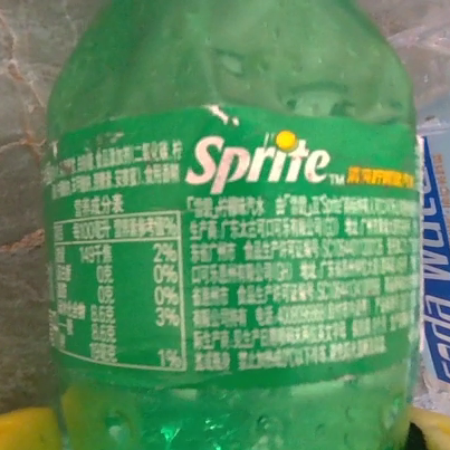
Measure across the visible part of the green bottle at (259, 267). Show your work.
Real size ≈ 6.3 cm
Edges: (50, 267), (419, 267)
Size in pixels = 419 - 50 = 369 px
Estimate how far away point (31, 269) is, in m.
0.092
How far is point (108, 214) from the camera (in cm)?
6.4
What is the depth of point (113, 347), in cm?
6.6
